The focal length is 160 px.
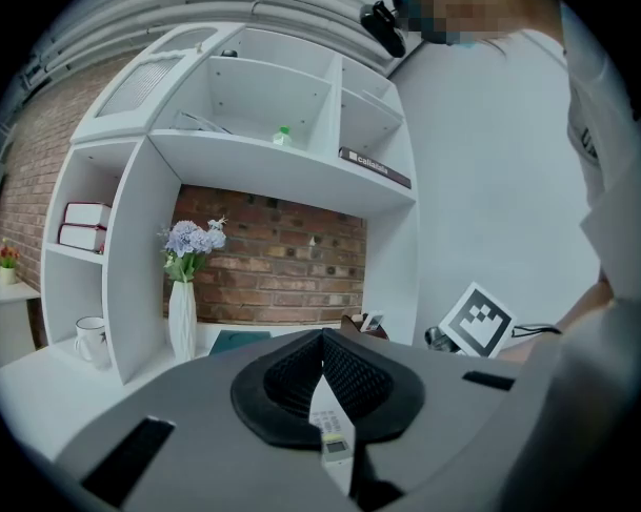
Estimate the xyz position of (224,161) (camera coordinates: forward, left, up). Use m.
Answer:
(0.301, 0.222, 0.219)

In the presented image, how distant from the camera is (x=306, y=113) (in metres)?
0.45

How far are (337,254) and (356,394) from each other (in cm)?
59.8

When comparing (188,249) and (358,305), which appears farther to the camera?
(358,305)

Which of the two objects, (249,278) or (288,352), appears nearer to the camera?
(288,352)

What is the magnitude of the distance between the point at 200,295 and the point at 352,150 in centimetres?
63.5

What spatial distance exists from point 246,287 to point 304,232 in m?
0.29

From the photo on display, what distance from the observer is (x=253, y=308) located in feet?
1.73

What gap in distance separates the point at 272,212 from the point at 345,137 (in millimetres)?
438

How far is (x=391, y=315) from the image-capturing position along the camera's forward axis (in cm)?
47.6

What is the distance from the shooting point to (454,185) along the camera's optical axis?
1.065 ft

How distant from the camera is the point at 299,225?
0.60m

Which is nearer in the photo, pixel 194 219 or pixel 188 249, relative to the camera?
pixel 188 249

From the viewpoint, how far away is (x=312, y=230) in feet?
2.04

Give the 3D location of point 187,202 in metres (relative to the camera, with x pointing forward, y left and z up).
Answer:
(0.448, 0.470, 0.189)

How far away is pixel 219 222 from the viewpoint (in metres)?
0.32

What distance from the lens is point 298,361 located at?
0.259 ft
